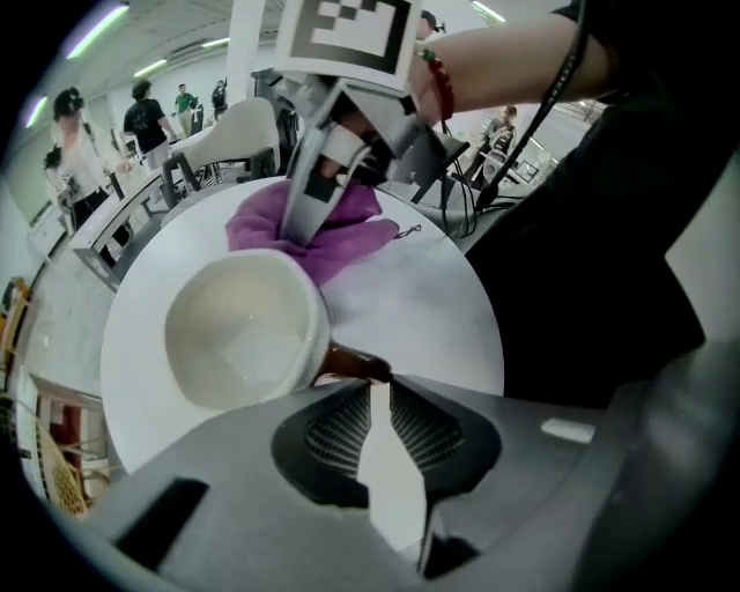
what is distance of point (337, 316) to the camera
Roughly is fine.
The camera is 17 centimetres from point (337, 316).
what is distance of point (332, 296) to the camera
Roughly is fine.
The camera is 18 centimetres from point (332, 296).
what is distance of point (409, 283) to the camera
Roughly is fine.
The camera is 21 centimetres from point (409, 283).
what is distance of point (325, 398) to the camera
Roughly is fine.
The camera is 8 centimetres from point (325, 398).
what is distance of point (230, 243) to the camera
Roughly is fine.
The camera is 11 centimetres from point (230, 243).
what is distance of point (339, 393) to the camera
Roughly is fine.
The camera is 9 centimetres from point (339, 393).
